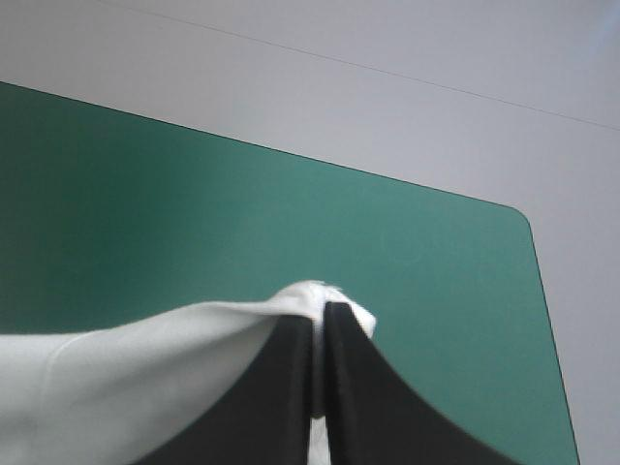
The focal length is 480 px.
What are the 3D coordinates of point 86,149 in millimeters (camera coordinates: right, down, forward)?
(-293, -80, 636)

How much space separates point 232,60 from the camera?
807mm

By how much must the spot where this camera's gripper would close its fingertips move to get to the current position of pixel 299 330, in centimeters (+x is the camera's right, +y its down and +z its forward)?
(-0.3, -0.7, -2.1)

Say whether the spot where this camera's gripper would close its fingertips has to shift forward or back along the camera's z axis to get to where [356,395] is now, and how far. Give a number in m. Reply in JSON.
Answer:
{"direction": "back", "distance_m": 0.045}

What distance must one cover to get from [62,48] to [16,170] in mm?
240

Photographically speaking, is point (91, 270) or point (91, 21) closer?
point (91, 270)

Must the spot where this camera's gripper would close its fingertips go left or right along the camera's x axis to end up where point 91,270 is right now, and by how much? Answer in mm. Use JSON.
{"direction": "left", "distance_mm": 241}

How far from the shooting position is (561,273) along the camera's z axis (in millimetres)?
701

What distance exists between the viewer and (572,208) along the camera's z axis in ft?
2.628

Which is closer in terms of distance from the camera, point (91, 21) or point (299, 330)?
point (299, 330)

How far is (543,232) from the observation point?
2.446 feet

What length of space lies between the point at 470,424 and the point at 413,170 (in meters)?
0.371

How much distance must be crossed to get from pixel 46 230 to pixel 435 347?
1.548 feet

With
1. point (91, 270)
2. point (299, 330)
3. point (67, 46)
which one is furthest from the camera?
point (67, 46)

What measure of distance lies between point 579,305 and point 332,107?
471 millimetres

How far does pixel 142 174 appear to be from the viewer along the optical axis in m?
0.631

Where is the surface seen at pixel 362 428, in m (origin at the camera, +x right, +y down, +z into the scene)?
(0.008, 0.031, 0.068)

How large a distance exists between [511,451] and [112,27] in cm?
81.5

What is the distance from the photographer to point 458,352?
0.578 meters

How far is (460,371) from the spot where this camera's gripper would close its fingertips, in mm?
498

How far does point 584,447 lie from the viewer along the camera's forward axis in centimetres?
54.0

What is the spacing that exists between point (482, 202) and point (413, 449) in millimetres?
749

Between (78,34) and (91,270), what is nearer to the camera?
(91,270)

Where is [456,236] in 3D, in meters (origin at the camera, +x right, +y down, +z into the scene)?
(0.215, 0.039, 0.698)

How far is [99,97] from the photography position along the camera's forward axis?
26.87 inches

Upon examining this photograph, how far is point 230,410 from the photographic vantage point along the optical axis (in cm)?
7.3

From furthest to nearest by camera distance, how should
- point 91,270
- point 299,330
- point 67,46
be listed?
point 67,46, point 91,270, point 299,330
